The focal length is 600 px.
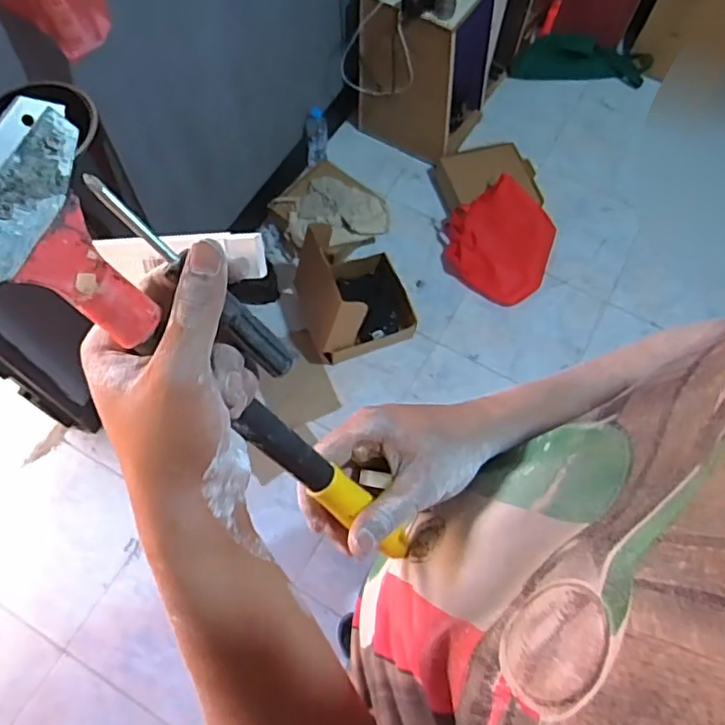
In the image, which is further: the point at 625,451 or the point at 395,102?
the point at 395,102

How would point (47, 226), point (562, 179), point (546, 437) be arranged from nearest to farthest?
point (47, 226) → point (546, 437) → point (562, 179)

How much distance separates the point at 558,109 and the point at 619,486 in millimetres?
2126

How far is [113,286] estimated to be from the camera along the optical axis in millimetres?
274

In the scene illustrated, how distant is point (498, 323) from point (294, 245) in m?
0.663

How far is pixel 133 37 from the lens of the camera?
1294 millimetres

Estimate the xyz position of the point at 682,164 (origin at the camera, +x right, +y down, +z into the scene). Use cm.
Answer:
(110.4, -68.3, 205.5)

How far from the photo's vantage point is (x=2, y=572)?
1.458m

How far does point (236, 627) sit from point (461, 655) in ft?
0.369

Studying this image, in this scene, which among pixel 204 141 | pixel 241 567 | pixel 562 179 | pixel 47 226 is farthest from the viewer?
pixel 562 179

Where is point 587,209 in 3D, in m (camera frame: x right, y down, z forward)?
(0.727, -0.494, 1.923)

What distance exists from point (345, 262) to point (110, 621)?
1105 millimetres

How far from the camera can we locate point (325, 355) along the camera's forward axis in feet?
5.369

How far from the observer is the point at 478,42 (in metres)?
1.766

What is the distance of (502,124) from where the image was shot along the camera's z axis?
205.5 cm

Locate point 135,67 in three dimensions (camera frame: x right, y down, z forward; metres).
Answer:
(-0.510, -0.665, 1.341)

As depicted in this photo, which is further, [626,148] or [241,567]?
[626,148]

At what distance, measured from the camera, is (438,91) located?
1720mm

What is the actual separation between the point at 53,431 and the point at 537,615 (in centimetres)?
159.2

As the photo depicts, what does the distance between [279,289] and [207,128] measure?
0.492m

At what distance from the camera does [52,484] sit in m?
1.501

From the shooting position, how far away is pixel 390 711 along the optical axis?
0.404 meters

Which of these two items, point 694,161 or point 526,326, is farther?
point 694,161
